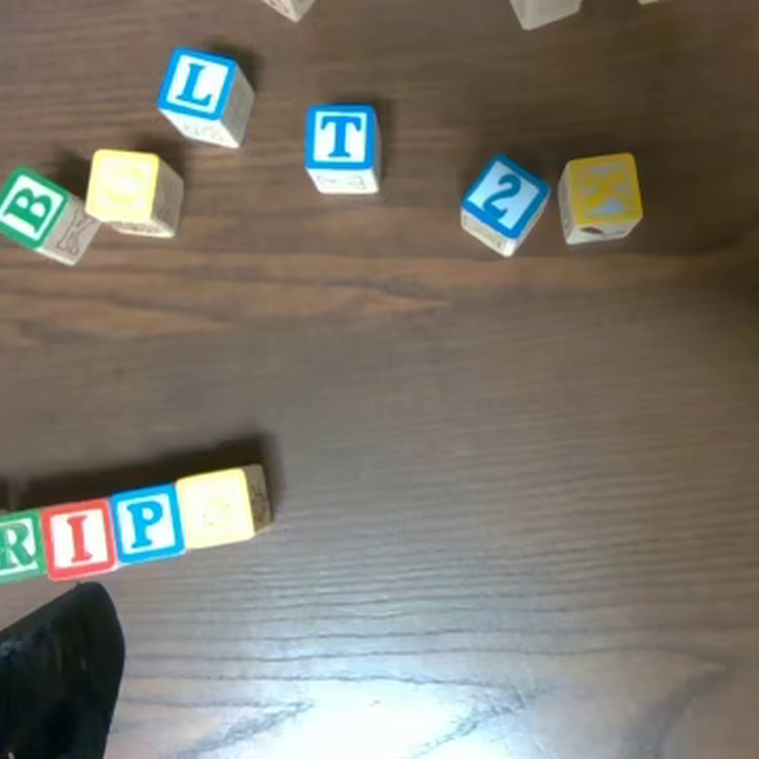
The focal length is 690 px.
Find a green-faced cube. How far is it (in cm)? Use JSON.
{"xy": [41, 218], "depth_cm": 30.1}
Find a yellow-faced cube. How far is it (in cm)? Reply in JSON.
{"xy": [133, 199], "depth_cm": 30.2}
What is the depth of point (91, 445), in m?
0.324
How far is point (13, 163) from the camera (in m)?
0.336
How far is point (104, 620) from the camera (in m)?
0.091
